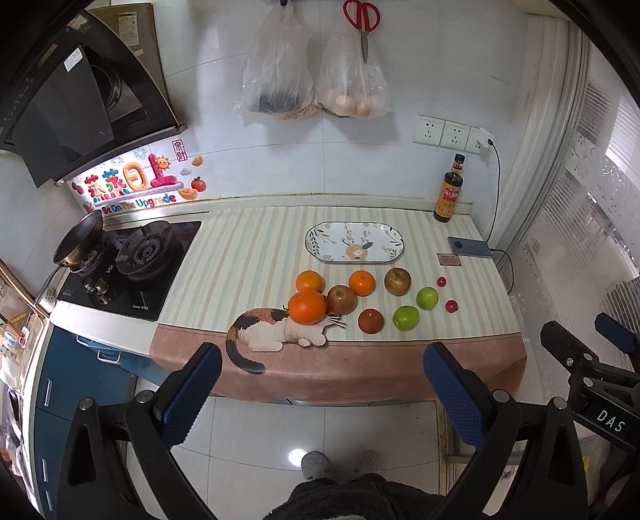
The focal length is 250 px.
Would light from a torch held at the bottle at [452, 185] have to travel left or right across the picture to reach the brown apple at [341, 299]? Left
If the items were listed from top to bottom as they appear in the image, would the brown apple come before the bottle at [452, 185]? No
Going sideways from the left border of the picture to the brown apple, would the path cross the bottle at [452, 185]'s horizontal position? No
If a report wrongly lists one of the oval plate at [345, 243] or the brown apple as the larger, which one does it list? The brown apple
If a sorter got both items wrong, which would it have put in the 'small' bin: the oval plate at [345, 243] or the brown apple? The oval plate
Sliding a ruler held flat across the picture from its bottom edge upward, which of the brown apple or the bottle at [452, 185] does the ruler reach first? The brown apple
